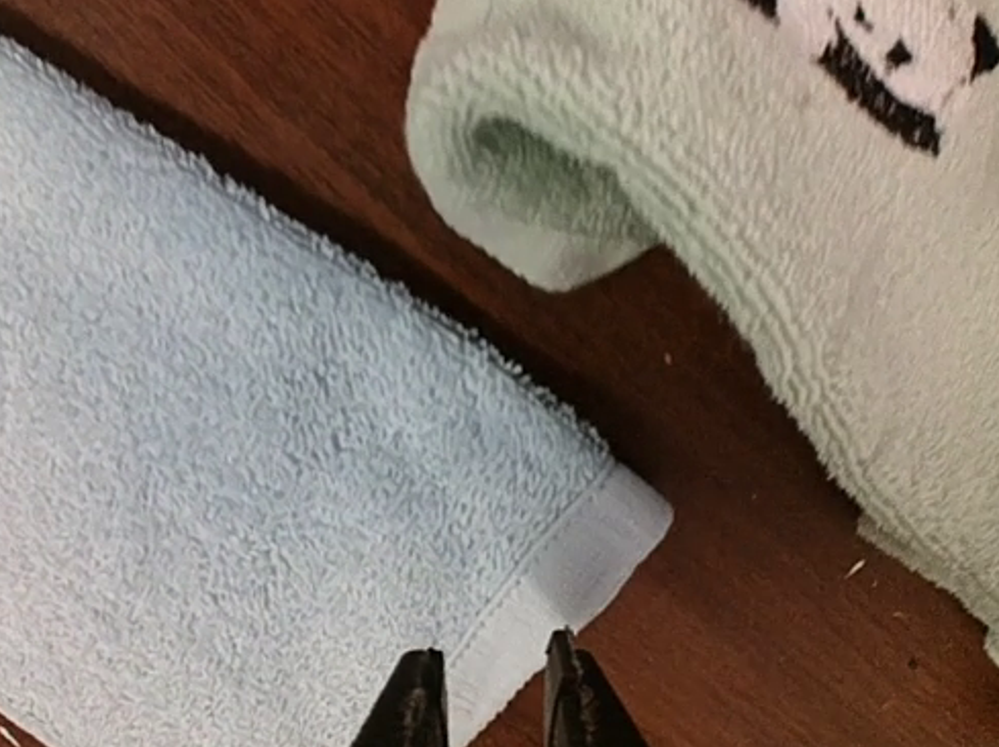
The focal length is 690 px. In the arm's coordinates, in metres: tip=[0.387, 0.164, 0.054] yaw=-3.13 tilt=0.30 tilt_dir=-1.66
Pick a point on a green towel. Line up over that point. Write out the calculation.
Green towel: at (783, 54)
Spot straight below the gripper: (490, 566)
Gap right in the image ≈ 0.040 m
Gap up in the image ≈ 0.089 m
Image right, in the arm's axes = (cos(yaw), sin(yaw)) = (cos(-3.13), sin(-3.13)) = (-1.000, -0.012)
Image up, in the arm's axes = (-sin(yaw), cos(yaw)) = (0.012, -1.000)
Move = gap right * image right + gap up * image up = 0.040 * (-1.000, -0.012) + 0.089 * (0.012, -1.000) = (-0.039, -0.089) m
Goal = tip + move = (0.387, 0.164) + (-0.039, -0.089) = (0.348, 0.075) m
Length of the move = sqrt((-0.039)^2 + (-0.089)^2) = 0.097 m
Lined up before moving (within 0.02 m)? 0.097 >= 0.02, so no
